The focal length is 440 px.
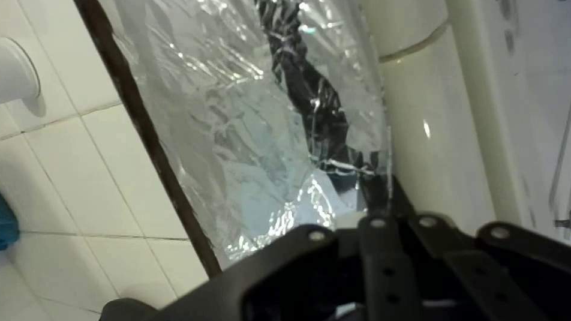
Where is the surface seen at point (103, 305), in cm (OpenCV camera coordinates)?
(-20.8, 16.6, 51.6)

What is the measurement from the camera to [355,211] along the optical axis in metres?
0.161

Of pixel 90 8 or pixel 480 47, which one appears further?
pixel 90 8

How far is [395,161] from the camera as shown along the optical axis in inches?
7.83

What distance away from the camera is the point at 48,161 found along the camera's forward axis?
1.367 ft

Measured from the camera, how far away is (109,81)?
0.303 m

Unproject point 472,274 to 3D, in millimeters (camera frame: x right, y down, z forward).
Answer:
(41, 25, 96)

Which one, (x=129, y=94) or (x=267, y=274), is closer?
(x=267, y=274)

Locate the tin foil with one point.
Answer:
[238,82]

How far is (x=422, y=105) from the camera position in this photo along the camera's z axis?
0.597 feet

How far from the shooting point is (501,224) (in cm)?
12.3

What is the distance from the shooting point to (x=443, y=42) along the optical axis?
0.180 m

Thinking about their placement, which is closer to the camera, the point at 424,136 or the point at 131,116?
the point at 424,136

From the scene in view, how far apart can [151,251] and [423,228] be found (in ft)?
1.021

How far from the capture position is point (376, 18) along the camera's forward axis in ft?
0.566

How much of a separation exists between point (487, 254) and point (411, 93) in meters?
0.093

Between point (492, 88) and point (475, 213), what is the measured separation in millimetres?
74

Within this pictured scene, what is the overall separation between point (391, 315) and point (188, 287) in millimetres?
323
